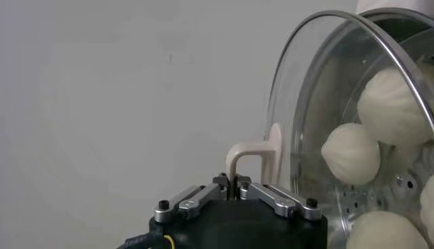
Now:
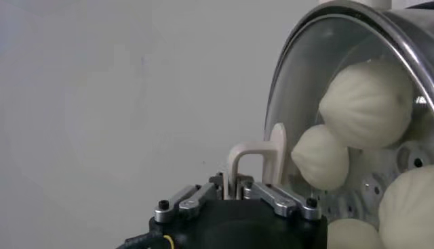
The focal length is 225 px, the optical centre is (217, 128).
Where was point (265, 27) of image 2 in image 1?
[291, 29]
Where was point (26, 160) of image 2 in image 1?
[59, 150]
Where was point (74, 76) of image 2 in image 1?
[106, 73]
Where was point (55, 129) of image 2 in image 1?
[86, 122]
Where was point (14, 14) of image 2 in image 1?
[55, 14]
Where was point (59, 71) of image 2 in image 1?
[93, 68]
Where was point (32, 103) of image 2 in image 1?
[66, 97]
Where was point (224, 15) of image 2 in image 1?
[252, 17]
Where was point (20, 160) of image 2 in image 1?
[53, 151]
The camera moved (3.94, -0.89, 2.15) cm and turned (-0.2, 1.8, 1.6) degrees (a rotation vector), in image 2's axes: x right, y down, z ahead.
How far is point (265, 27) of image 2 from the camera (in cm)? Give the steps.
Match in image 1: (291, 29)
Lens distortion: small
Without the rotation = (291, 29) rotated by (0.2, -1.8, -1.6) degrees = (281, 27)
Shift in x = 281 − 265 = 16 px
Pixels from centre = 281 − 217 = 64 px
Depth = (focal length × move right − pixels from centre × move ahead) / shift = (225 × 3.94 − 64 × 2.15) / 16 = (886.5 − 137.6) / 16 = 748.9 / 16 = 46.8 cm
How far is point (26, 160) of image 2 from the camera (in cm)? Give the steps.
Match in image 1: (59, 150)
Lens distortion: small
Without the rotation = (59, 150) rotated by (0.2, -1.8, -1.6) degrees = (49, 154)
Shift in x = 49 − 26 = 23 px
Pixels from centre = 49 − 217 = -168 px
Depth = (focal length × move right − pixels from centre × move ahead) / shift = (225 × 3.94 − (-168) × 2.15) / 23 = (886.5 − (-361.2)) / 23 = 1247.7 / 23 = 54.2 cm
